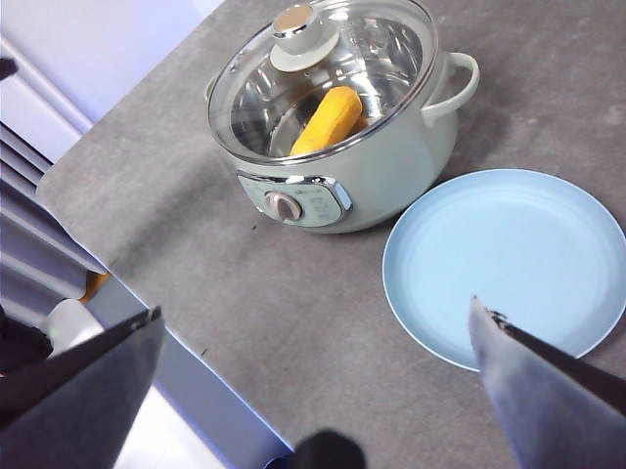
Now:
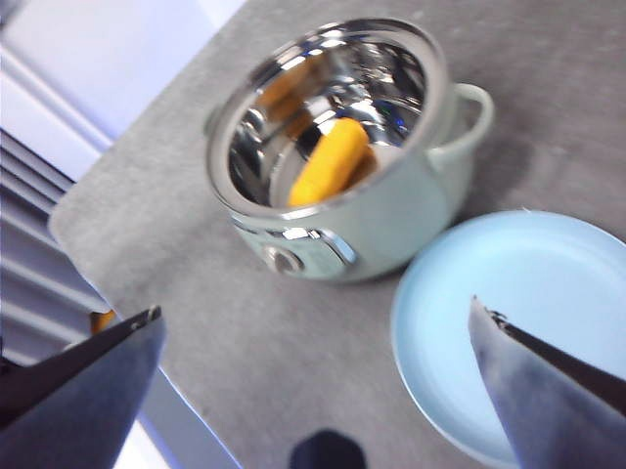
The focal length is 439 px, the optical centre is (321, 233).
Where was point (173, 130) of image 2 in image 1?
[166, 104]
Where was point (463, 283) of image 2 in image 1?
[446, 233]
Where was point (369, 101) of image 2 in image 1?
[365, 74]
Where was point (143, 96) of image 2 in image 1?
[126, 80]
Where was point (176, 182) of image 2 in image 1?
[170, 151]
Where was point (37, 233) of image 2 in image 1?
[11, 213]
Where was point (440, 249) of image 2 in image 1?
[427, 203]
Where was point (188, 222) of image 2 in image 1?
[183, 187]
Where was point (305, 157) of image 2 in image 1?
[303, 124]
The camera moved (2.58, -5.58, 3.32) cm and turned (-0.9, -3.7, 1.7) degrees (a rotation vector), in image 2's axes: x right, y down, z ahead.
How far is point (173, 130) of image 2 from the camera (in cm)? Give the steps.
In image 1: (166, 104)
Lens distortion: small
With the camera's turn undone = (166, 104) rotated by (0.9, 3.7, -1.7) degrees = (193, 103)
Shift in y = 103 - 130 = -27 px
Pixels from centre = 103 - 233 = -130 px
Depth = (focal length · move down - pixels from centre · move ahead) / shift = (439 · (-5.58) - (-130) · 3.32) / (-27) = (-2449.62 - (-431.6)) / (-27) = -2018.02 / (-27) = 74.7 cm
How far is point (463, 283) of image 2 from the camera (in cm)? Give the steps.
In image 1: (446, 233)
Lens distortion: small
With the camera's turn undone = (446, 233) rotated by (0.9, 3.7, -1.7) degrees = (477, 222)
Shift in y = 222 - 283 = -61 px
Pixels from centre = 222 - 233 = -11 px
Depth = (focal length · move down - pixels from centre · move ahead) / shift = (439 · (-5.58) - (-11) · 3.32) / (-61) = (-2449.62 - (-36.52)) / (-61) = -2413.1 / (-61) = 39.6 cm
